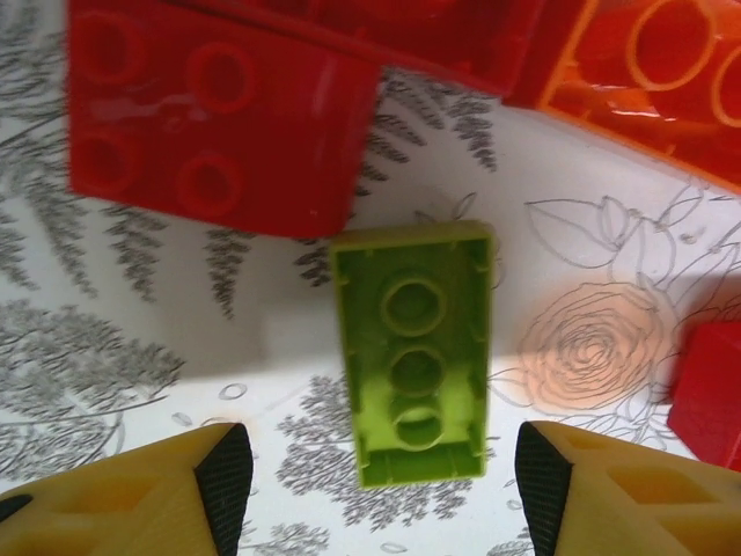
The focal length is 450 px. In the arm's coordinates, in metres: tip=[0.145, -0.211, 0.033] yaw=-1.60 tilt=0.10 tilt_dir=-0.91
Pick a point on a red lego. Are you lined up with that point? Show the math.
Red lego: pixel (215, 116)
Spot straight below the gripper: (378, 406)
Error right in the image ≈ -0.024 m
Error up in the image ≈ 0.065 m
Image right, in the arm's axes = (cos(yaw), sin(yaw)) = (cos(-1.60), sin(-1.60)) = (-0.029, -1.000)
Image up, in the arm's axes = (-sin(yaw), cos(yaw)) = (1.000, -0.029)
Move = error right * image right + error up * image up = -0.024 * (-0.029, -1.000) + 0.065 * (1.000, -0.029) = (0.066, 0.022) m
New position = tip + move = (0.145, -0.211) + (0.066, 0.022) = (0.211, -0.189) m
Length of the move = sqrt(0.066^2 + 0.022^2) = 0.070 m
Lined up (within 0.02 m)? 0.070 >= 0.02, so no
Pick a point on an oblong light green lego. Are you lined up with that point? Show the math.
Oblong light green lego: pixel (413, 353)
Spot straight below the gripper: (378, 406)
Error right in the image ≈ 0.009 m
Error up in the image ≈ 0.014 m
Image right, in the arm's axes = (cos(yaw), sin(yaw)) = (cos(-1.60), sin(-1.60)) = (-0.029, -1.000)
Image up, in the arm's axes = (-sin(yaw), cos(yaw)) = (1.000, -0.029)
Move = error right * image right + error up * image up = 0.009 * (-0.029, -1.000) + 0.014 * (1.000, -0.029) = (0.014, -0.009) m
New position = tip + move = (0.145, -0.211) + (0.014, -0.009) = (0.159, -0.220) m
Length of the move = sqrt(0.014^2 + (-0.009)^2) = 0.017 m
Lined up (within 0.02 m)? 0.017 < 0.02, so yes
